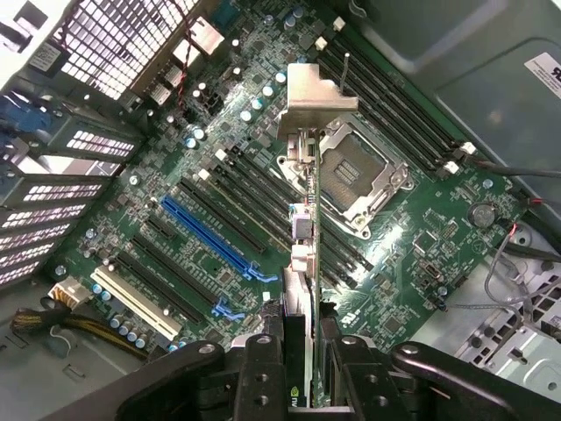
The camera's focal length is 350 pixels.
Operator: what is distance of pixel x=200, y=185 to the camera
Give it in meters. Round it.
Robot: 0.29 m.
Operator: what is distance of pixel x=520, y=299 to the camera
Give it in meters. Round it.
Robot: 0.30 m.
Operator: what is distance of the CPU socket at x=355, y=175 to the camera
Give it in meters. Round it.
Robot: 0.29 m.
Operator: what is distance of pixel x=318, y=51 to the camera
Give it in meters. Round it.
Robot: 0.27 m.
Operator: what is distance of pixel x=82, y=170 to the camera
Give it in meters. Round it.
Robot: 0.23 m.
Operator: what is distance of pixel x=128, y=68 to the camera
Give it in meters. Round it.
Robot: 0.23 m.
